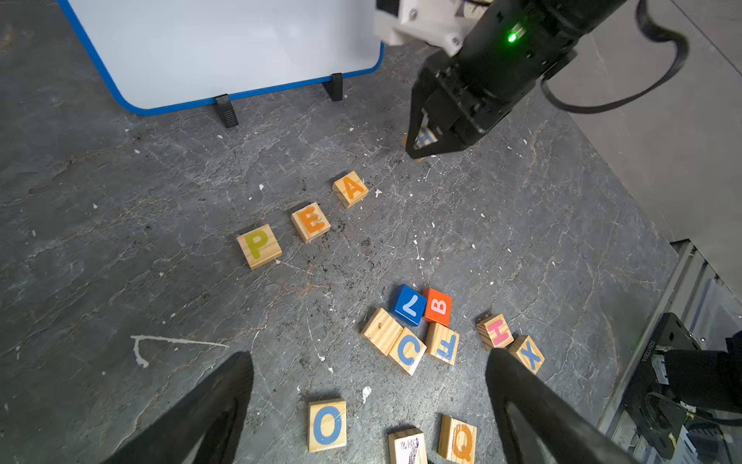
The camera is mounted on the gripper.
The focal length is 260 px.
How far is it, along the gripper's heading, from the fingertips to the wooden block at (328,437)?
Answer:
48 millimeters
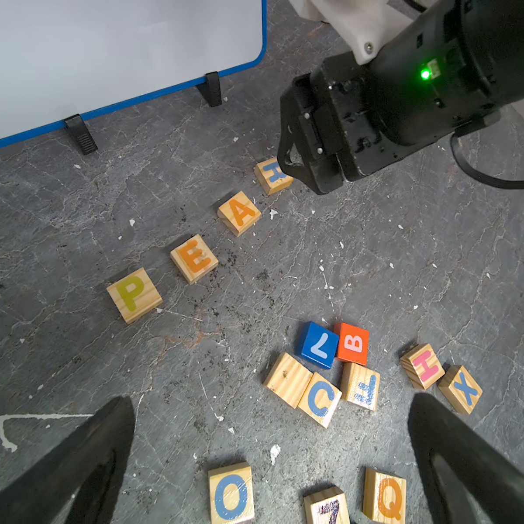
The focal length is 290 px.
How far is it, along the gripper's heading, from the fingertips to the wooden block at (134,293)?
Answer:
127 millimeters
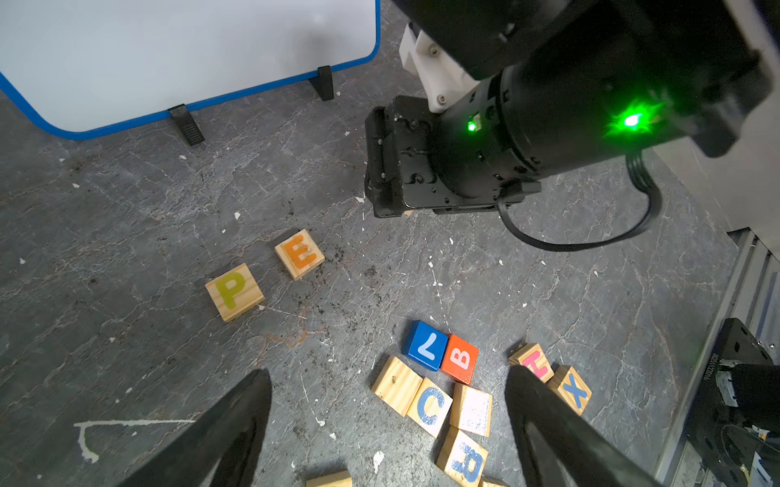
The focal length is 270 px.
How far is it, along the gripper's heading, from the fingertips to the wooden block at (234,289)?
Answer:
101 millimeters
